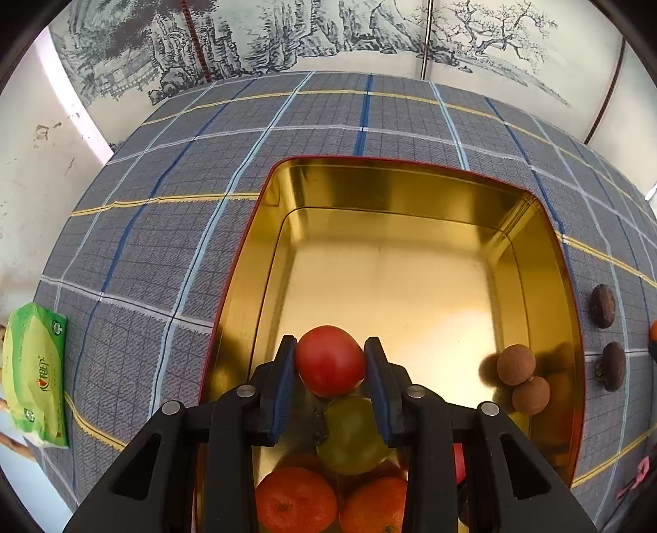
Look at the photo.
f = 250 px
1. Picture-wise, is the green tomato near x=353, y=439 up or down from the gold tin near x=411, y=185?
Down
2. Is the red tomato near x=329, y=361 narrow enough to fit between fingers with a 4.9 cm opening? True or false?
True
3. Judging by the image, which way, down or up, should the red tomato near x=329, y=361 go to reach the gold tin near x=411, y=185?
Up
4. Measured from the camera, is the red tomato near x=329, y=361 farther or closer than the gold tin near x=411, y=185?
Closer
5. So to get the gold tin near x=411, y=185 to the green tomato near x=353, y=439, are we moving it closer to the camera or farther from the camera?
Closer
